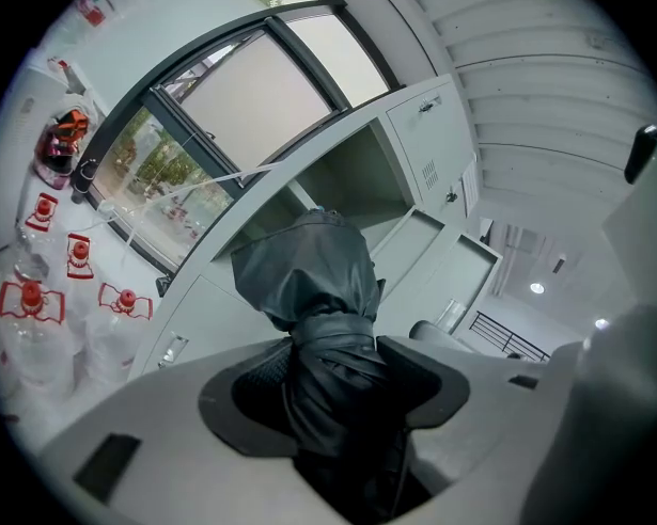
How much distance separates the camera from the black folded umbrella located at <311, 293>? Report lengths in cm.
Roughly 10.2 cm.

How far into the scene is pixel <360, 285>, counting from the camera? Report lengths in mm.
It's about 111 mm away.

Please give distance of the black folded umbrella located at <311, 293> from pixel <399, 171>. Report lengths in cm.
approx 38.4 cm

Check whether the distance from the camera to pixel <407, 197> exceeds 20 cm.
yes

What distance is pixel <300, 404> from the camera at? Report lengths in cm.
It's 7.6 cm away.

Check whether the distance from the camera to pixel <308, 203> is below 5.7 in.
no

